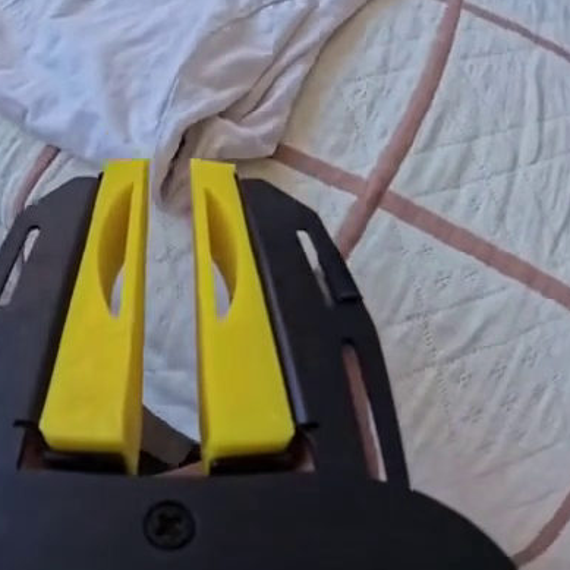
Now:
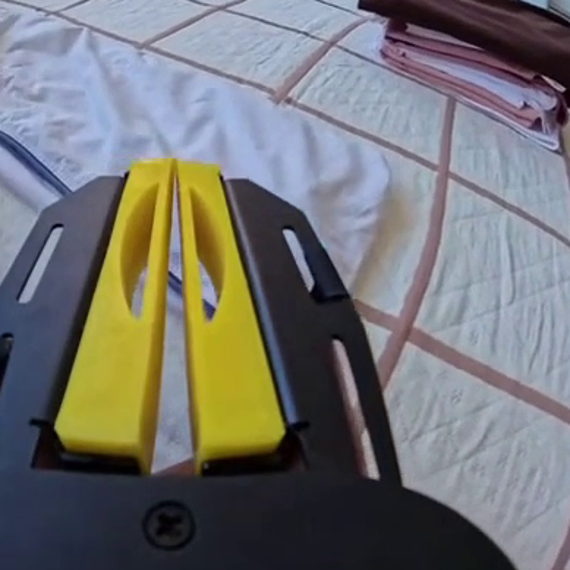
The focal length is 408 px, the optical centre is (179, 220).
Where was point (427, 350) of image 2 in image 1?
[405, 220]
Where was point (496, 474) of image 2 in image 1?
[486, 386]
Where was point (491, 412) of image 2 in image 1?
[490, 304]
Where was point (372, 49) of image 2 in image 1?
out of view
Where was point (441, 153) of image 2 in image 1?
out of view
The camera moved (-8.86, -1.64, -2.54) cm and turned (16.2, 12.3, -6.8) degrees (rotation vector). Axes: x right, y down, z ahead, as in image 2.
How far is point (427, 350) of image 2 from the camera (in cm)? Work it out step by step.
In image 1: (405, 220)
Lens distortion: too large to triangulate
Estimated depth ~ 22.3 cm
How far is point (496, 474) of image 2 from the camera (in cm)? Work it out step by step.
In image 1: (486, 386)
Lens distortion: too large to triangulate
Estimated depth ~ 16.9 cm
